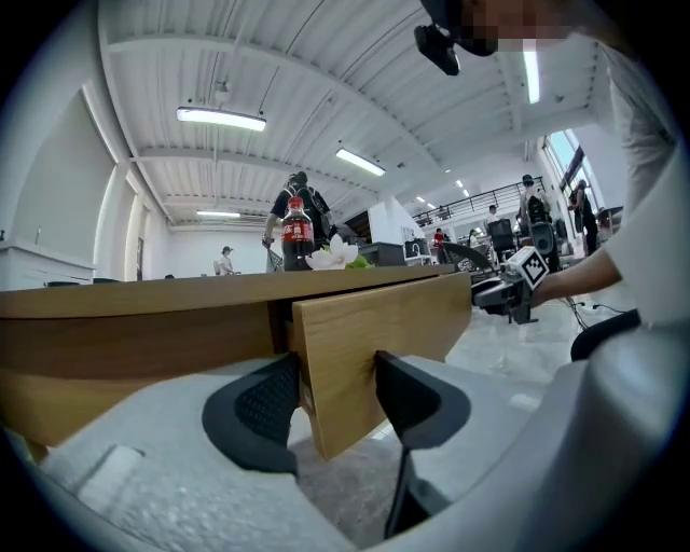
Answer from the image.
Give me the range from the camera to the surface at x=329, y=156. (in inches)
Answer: 113.3in
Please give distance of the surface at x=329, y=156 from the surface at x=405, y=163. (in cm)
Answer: 173.2cm
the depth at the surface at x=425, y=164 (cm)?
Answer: 312.3cm
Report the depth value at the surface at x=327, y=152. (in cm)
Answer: 274.9cm
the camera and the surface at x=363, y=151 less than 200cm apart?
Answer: nope
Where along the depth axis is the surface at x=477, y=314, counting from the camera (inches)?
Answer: 46.9in
